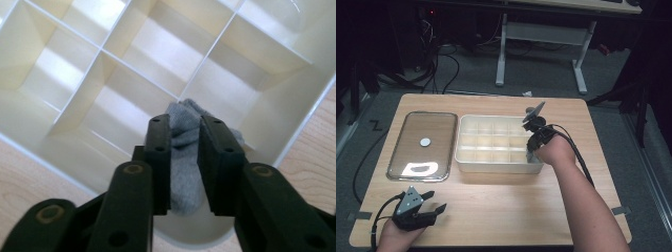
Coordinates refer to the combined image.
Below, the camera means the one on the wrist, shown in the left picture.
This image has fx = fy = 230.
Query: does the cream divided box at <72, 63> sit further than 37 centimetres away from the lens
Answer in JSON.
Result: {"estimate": false}
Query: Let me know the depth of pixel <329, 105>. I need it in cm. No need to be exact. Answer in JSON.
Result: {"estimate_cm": 20}
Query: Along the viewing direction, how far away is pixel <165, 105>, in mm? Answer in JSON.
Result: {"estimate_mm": 190}
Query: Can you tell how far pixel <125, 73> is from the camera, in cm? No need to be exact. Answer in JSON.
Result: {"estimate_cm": 19}
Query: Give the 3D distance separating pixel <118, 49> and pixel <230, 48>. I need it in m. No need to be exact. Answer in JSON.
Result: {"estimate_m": 0.09}
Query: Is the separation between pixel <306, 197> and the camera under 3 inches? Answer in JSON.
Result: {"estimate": false}
